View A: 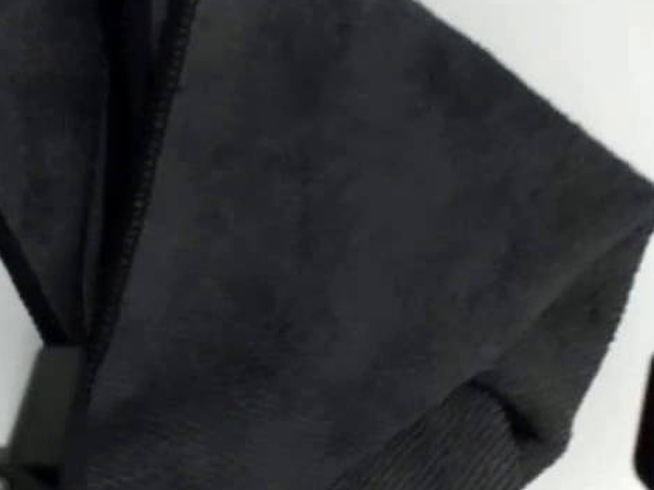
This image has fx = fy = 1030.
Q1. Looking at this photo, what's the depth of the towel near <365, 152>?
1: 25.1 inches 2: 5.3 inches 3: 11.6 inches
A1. 3

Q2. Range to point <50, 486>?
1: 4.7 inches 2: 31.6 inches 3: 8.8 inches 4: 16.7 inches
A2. 1

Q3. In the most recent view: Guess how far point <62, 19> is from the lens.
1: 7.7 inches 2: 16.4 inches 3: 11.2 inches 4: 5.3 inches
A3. 3

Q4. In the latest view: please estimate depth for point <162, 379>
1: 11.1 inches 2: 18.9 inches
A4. 1

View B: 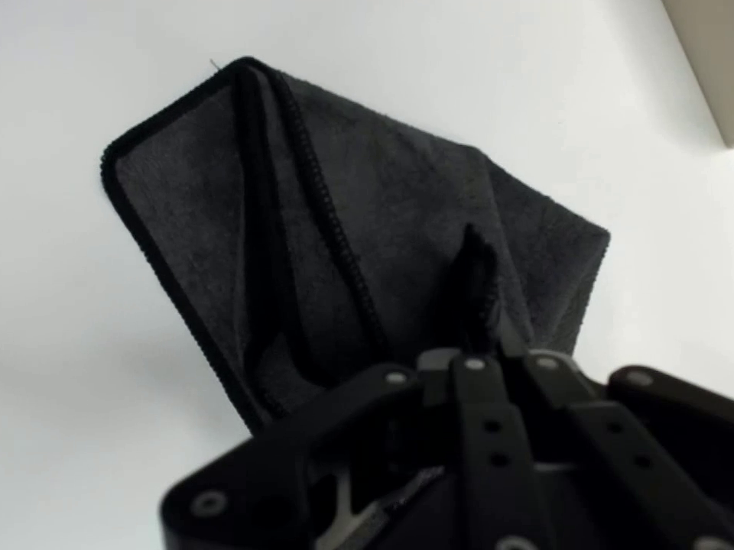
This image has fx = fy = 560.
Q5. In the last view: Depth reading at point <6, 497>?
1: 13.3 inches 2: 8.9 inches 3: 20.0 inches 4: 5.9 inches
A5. 2

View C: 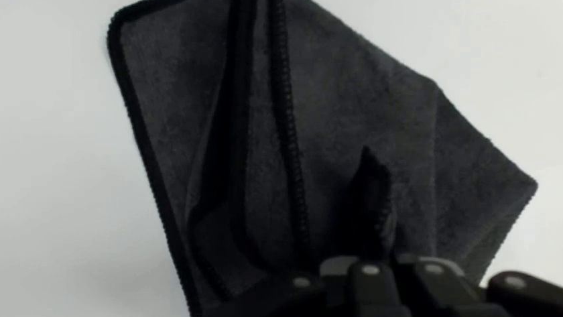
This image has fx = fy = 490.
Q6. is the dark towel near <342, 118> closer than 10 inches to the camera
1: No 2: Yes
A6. 2

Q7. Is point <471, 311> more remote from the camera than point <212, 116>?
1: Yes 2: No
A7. 2

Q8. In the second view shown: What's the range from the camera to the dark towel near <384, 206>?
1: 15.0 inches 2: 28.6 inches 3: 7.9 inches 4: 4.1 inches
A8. 3

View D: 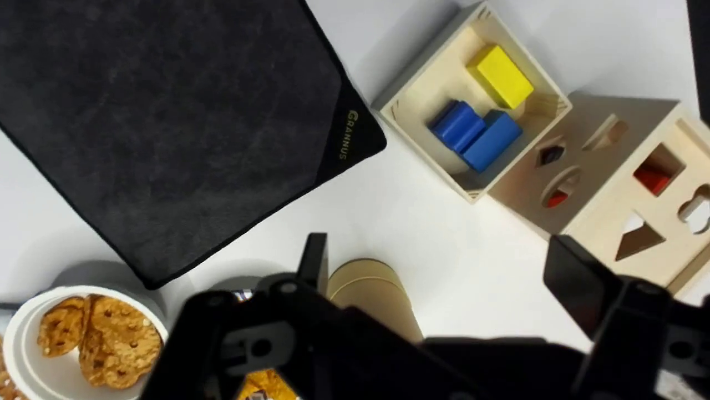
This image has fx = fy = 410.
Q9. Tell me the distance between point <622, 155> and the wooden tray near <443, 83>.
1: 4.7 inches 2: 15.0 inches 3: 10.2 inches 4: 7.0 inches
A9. 4

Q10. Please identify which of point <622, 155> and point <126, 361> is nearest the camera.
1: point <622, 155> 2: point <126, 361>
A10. 1

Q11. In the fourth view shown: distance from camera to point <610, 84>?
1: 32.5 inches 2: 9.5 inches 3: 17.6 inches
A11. 3

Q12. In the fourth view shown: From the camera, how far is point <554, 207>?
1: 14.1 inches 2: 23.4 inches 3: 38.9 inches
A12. 1

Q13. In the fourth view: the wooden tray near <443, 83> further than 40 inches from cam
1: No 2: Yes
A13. 1

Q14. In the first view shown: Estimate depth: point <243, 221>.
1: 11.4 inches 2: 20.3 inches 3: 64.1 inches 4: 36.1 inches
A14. 1

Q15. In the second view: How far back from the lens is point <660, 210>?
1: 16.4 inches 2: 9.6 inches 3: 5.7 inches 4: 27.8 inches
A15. 2

